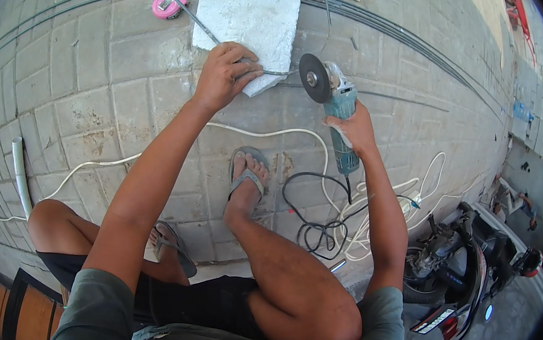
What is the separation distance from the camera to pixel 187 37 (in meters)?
0.360

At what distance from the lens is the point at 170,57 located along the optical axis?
36.7 cm

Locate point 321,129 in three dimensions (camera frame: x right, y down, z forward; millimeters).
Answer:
(143, -115, 564)

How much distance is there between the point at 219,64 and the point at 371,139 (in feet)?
1.033

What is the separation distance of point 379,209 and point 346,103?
8.41 inches

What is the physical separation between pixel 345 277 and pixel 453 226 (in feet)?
3.615

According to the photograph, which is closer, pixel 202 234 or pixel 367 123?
pixel 367 123

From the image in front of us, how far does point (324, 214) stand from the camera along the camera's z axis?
2.416 feet

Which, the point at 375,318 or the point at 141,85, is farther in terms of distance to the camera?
the point at 141,85

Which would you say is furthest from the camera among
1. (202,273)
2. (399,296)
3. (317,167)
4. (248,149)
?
(202,273)

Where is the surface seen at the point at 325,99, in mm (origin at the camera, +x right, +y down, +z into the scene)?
(99, -128, 351)

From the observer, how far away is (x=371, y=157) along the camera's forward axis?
362 mm

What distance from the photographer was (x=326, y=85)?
1.061 ft

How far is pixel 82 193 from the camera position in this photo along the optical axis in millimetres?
432

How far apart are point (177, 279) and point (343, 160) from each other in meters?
0.545

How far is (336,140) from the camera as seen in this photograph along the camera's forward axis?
0.414 metres

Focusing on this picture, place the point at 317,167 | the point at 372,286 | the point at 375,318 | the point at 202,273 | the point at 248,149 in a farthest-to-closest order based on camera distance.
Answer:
the point at 202,273, the point at 317,167, the point at 248,149, the point at 372,286, the point at 375,318

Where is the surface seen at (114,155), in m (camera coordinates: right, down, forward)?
(-0.412, -0.036, 0.423)

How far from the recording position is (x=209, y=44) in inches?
12.71

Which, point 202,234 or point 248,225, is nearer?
point 248,225

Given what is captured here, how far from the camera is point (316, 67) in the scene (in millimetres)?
325

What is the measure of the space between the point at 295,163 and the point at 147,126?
0.410m

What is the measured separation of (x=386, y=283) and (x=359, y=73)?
1.773ft
